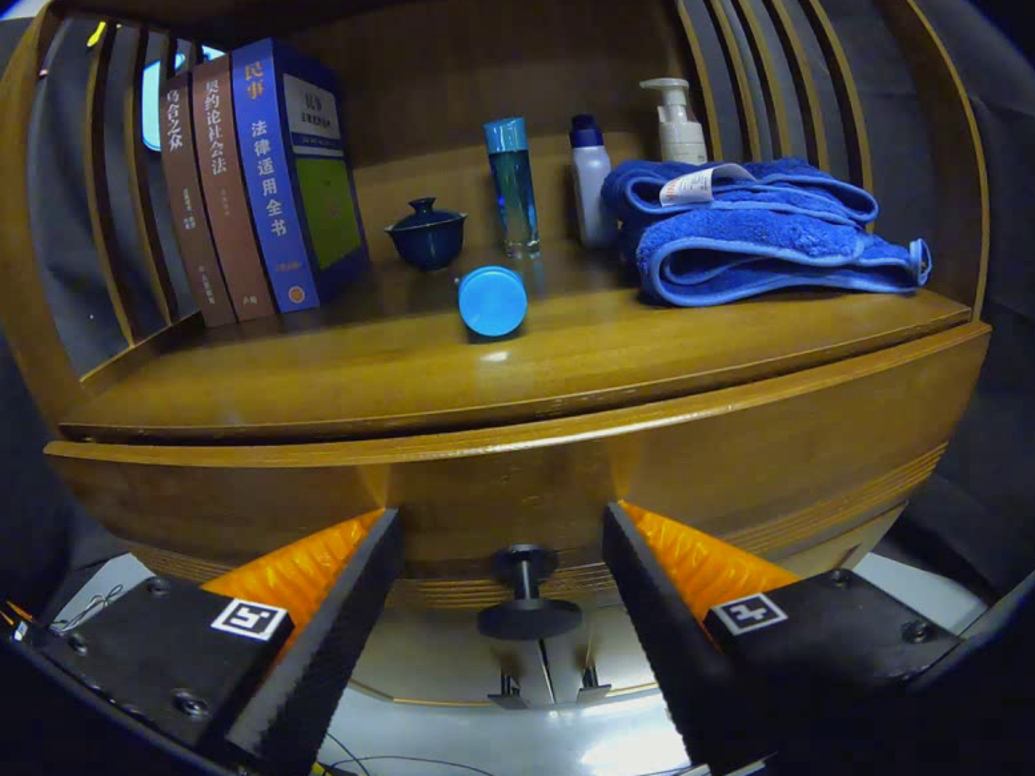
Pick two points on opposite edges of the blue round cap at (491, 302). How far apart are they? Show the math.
Actual size ≈ 3.0 cm
Opposite edges: (458, 302), (526, 302)
Size in the image = 526 - 458 = 68 px
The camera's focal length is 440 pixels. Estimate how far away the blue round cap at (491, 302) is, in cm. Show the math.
Depth = focal length · actual size / size in the image = 440 · 3.0 / 68 = 19.4 cm
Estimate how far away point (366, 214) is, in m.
0.459
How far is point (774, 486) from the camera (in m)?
0.131
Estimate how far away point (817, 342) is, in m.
0.141
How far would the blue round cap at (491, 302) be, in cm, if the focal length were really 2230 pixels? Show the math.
Depth = focal length · actual size / size in the image = 2230 · 3.0 / 68 = 98.4 cm
